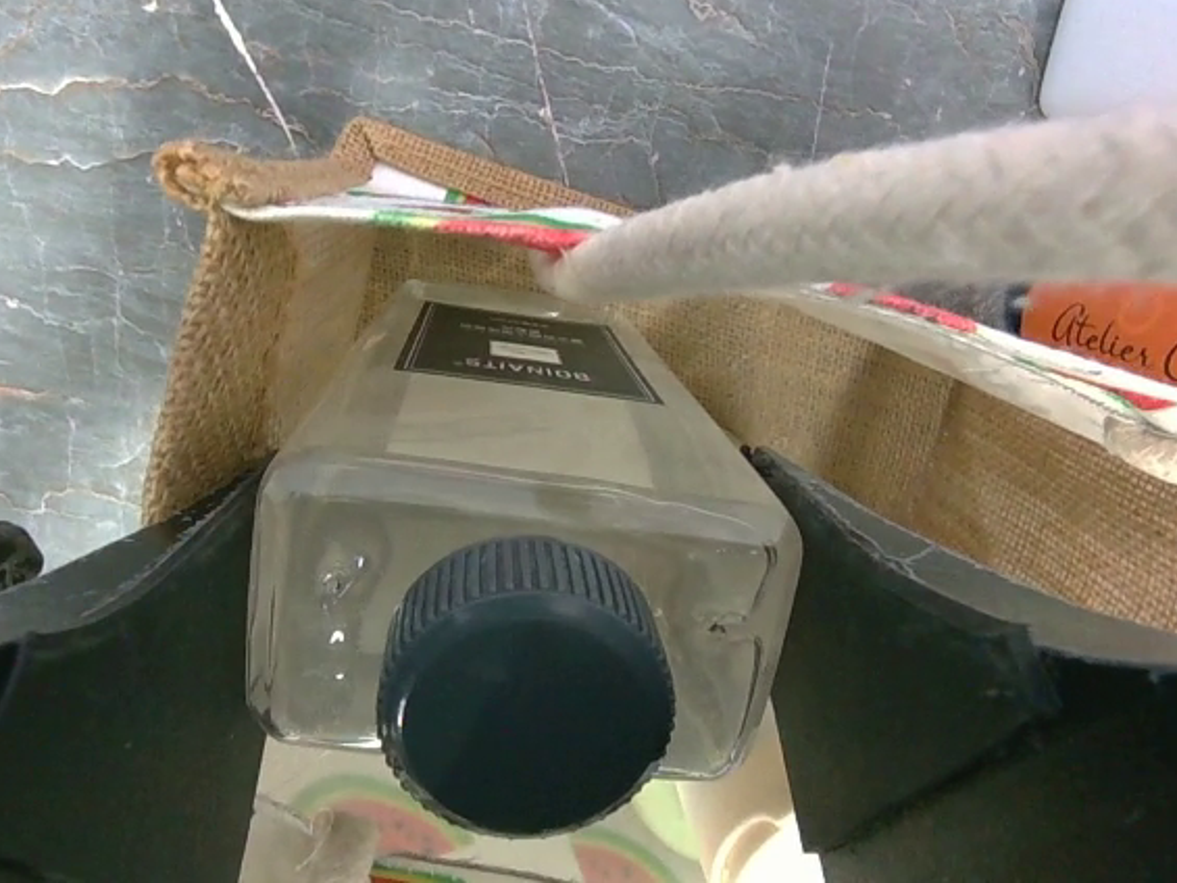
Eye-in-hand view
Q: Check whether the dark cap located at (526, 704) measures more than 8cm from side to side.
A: No
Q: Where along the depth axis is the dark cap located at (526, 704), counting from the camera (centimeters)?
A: The dark cap located at (526, 704) sits about 8.9cm away.
